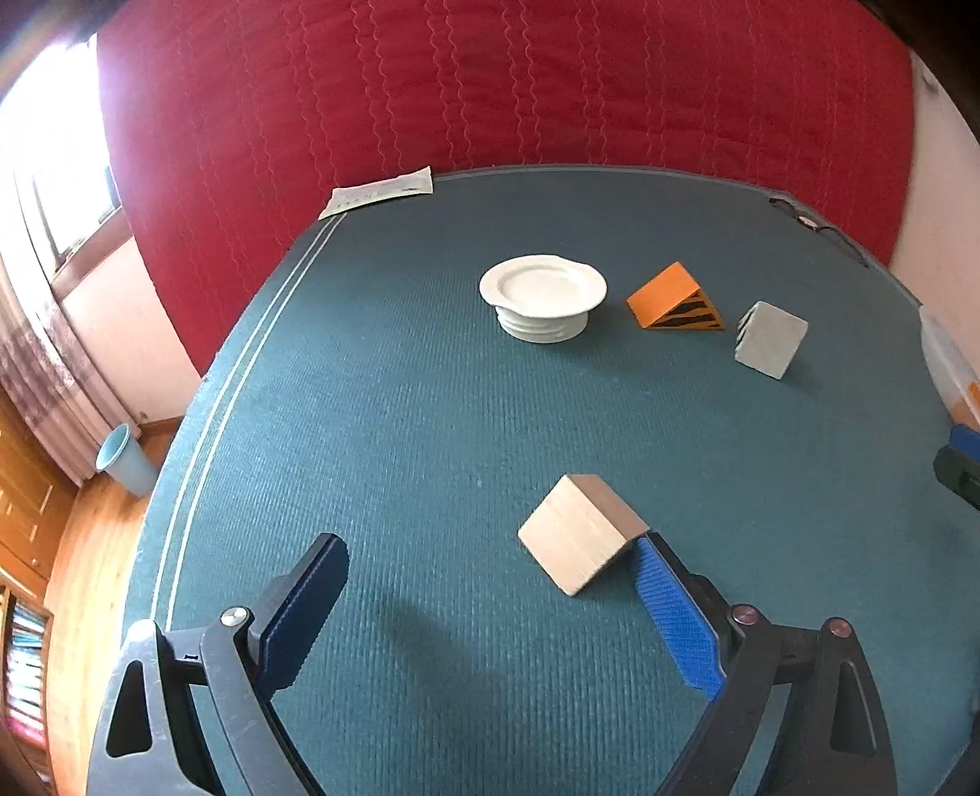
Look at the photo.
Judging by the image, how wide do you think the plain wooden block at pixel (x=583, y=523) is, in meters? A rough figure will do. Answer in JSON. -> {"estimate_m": 0.03}
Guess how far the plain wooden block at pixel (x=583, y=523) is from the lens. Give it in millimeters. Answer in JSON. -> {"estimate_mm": 108}
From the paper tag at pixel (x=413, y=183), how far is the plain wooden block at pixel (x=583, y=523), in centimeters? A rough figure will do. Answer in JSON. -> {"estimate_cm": 47}
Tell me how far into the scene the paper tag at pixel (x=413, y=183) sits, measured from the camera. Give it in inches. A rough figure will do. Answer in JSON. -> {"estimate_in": 16}
